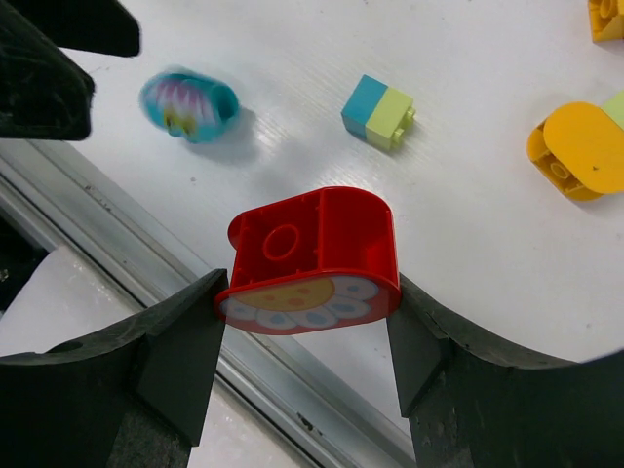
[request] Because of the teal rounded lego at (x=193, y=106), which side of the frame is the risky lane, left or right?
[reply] left
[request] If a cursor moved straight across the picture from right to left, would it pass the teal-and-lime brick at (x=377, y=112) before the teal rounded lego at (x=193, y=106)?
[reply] yes
